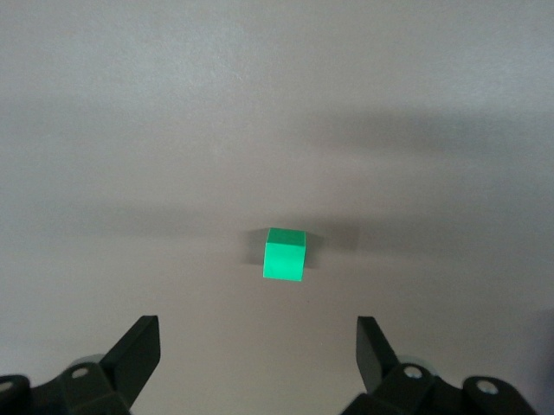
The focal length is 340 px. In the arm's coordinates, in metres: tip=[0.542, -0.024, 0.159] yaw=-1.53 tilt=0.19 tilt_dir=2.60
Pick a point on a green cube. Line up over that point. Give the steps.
Green cube: at (286, 244)
Where the gripper would land: (280, 255)
Gap right in the image ≈ 0.004 m
Gap up in the image ≈ 0.010 m
Image right, in the arm's axes = (cos(yaw), sin(yaw)) = (cos(-1.53), sin(-1.53)) = (0.041, -0.999)
Image up, in the arm's axes = (-sin(yaw), cos(yaw)) = (0.999, 0.041)
Move = gap right × image right + gap up × image up = 0.004 × (0.041, -0.999) + 0.010 × (0.999, 0.041) = (0.010, -0.004) m
Target = tip + move = (0.542, -0.024) + (0.010, -0.004) = (0.552, -0.028) m
Distance to move = √(0.010² + (-0.004)²) = 0.011 m
Lined up already (within 0.02 m)? 0.011 < 0.02, so yes
